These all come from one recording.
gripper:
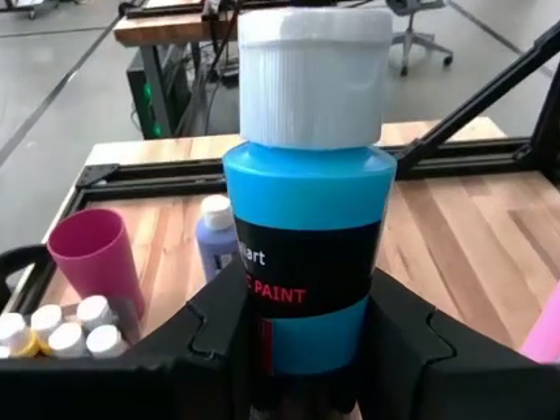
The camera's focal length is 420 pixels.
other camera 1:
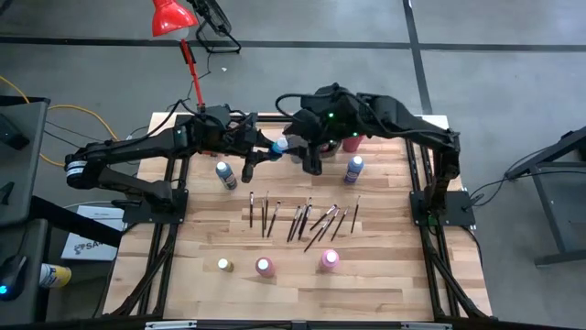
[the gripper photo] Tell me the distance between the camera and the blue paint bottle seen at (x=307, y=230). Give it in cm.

around 7.1 centimeters

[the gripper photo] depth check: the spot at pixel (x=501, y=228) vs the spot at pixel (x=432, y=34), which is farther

the spot at pixel (x=432, y=34)

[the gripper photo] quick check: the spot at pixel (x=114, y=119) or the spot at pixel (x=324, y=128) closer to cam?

the spot at pixel (x=324, y=128)

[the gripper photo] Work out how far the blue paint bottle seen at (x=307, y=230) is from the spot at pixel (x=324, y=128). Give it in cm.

around 1.7 centimeters

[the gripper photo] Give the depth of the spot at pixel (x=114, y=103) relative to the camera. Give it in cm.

around 301.5 centimeters

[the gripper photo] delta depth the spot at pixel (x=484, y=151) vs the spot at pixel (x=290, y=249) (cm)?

around 64.2 centimeters

